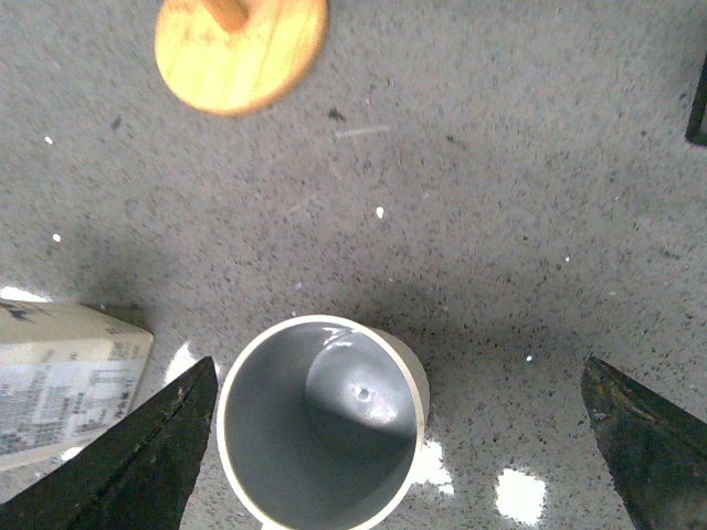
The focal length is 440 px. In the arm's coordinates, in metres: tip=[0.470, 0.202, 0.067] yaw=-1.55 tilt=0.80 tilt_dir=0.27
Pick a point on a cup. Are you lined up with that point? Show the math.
Cup: at (323, 411)
Going straight down, the gripper lands at: (417, 373)
Gap right in the picture ≈ -0.064 m
Gap up in the picture ≈ -0.022 m
Picture right, in the arm's axes = (cos(yaw), sin(yaw)) = (cos(-1.55), sin(-1.55)) = (0.021, -1.000)
Picture up, in the arm's axes = (-sin(yaw), cos(yaw)) = (1.000, 0.021)
Move = gap right × picture right + gap up × picture up = -0.064 × (0.021, -1.000) + (-0.022) × (1.000, 0.021) = (-0.023, 0.064) m
Goal = tip + move = (0.470, 0.202) + (-0.023, 0.064) = (0.447, 0.266) m
Length of the move = √((-0.023)² + 0.064²) = 0.068 m
Lined up (within 0.02 m)? 0.068 ≥ 0.02, so no
